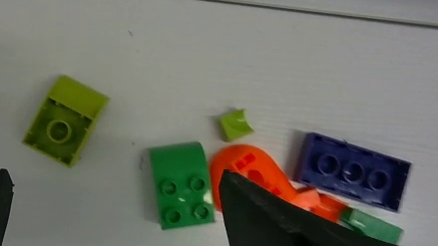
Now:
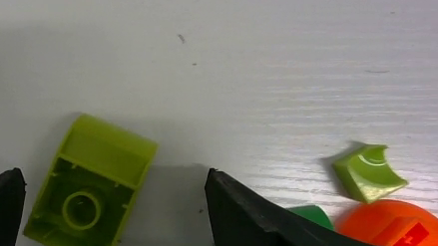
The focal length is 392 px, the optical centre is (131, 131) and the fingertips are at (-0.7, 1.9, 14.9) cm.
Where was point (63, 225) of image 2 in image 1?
[47, 139]
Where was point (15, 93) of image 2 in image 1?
[20, 56]
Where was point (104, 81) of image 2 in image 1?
[78, 56]
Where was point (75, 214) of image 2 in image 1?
[54, 133]
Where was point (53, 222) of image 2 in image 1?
[40, 137]
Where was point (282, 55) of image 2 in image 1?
[193, 50]
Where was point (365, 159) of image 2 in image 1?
[233, 117]
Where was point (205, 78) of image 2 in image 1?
[143, 59]
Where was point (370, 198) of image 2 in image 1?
[232, 139]
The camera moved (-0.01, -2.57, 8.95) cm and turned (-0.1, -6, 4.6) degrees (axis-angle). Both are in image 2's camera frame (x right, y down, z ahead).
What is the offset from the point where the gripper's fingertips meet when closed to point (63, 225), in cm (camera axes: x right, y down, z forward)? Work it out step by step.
Same point in image 1: (47, 139)
Lens distortion: small
With the camera's turn undone = (47, 139) rotated by (0.1, 6, -4.6) degrees = (90, 143)
Disparity in y = 143 - 225 = -82 px
Pixels from centre = 143 - 131 = 12 px
Depth = (focal length · move down - pixels from centre · move ahead) / disparity = (392 · (-2.57) - 12 · 8.95) / (-82) = (-1007.44 - 107.4) / (-82) = -1114.84 / (-82) = 13.6 cm
Right of the camera = (x - centre x) · depth / focal length = (63 - 131) · 13.6 / 392 = -2.4 cm
Down from the camera = (y - centre y) · depth / focal length = (225 - 131) · 13.6 / 392 = 3.3 cm
Offset = (right, down, depth) - fingertips = (-2.4, 3.3, 13.6) - (-0.7, 1.9, 14.9) = (-1.7, 1.4, -1.3) cm
Is that point where the fingertips would close? yes
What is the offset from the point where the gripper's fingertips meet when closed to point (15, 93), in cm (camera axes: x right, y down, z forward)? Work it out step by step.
Same point in image 1: (20, 56)
Lens distortion: small
With the camera's turn undone = (20, 56) rotated by (0.1, 6, -4.6) degrees = (58, 64)
Disparity in x = 58 - 15 = 43 px
Pixels from centre = 58 - 131 = -73 px
Depth = (focal length · move right - pixels from centre · move ahead) / disparity = (392 · (-0.01) - (-73) · 8.95) / 43 = (-3.92 - (-653.35)) / 43 = 649.43 / 43 = 15.1 cm
Right of the camera = (x - centre x) · depth / focal length = (15 - 131) · 15.1 / 392 = -4.5 cm
Down from the camera = (y - centre y) · depth / focal length = (93 - 131) · 15.1 / 392 = -1.5 cm
Offset = (right, down, depth) - fingertips = (-4.5, -1.5, 15.1) - (-0.7, 1.9, 14.9) = (-3.8, -3.4, 0.2) cm
Is that point where the fingertips would close? no
